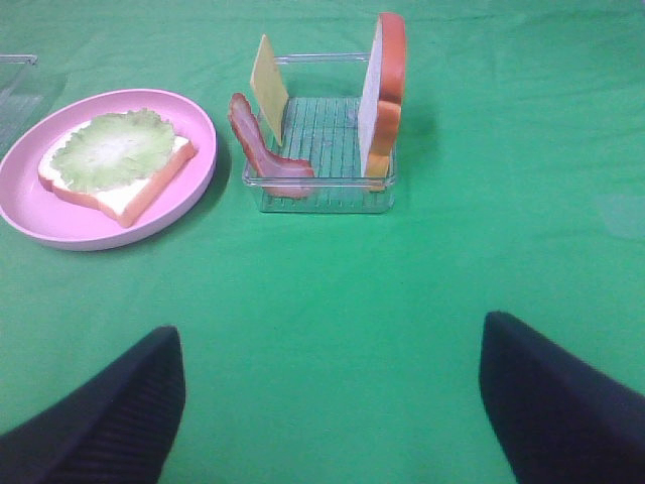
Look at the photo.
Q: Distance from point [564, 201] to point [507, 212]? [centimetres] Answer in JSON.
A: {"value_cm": 5.3}
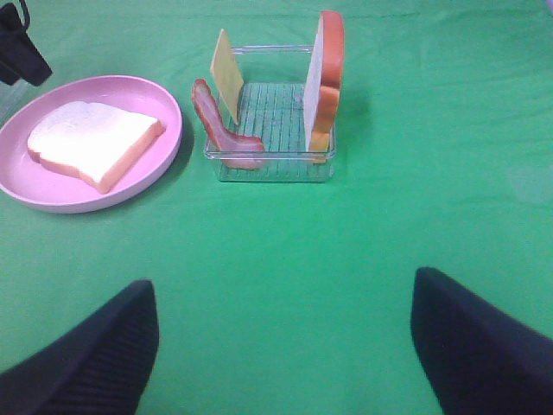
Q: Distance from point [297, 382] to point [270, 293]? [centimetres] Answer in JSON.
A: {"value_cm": 7.7}
